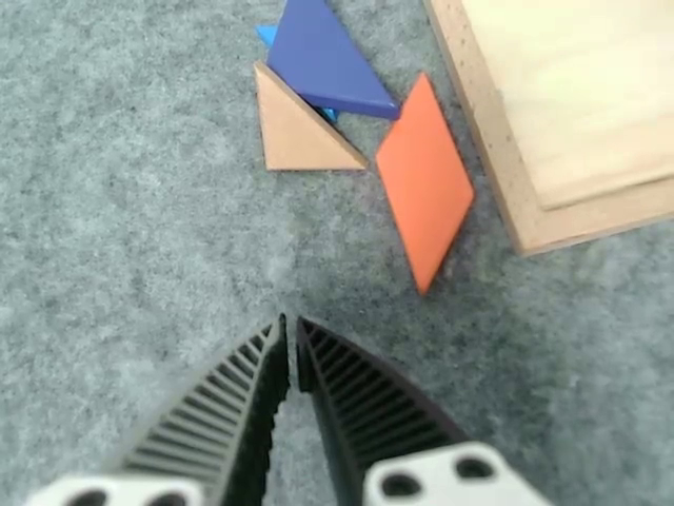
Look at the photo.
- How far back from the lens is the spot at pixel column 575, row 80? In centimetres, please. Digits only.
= 14.1
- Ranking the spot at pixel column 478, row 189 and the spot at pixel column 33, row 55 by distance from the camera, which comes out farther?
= spot at pixel column 33, row 55
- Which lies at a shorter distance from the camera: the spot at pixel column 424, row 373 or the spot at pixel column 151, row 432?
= spot at pixel column 151, row 432
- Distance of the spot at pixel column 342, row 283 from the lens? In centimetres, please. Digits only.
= 14.4
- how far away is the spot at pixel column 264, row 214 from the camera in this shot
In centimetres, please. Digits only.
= 15.2
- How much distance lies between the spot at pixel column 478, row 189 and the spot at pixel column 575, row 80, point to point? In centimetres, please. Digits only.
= 4.2
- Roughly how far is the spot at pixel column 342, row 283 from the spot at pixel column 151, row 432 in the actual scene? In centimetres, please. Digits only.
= 7.3
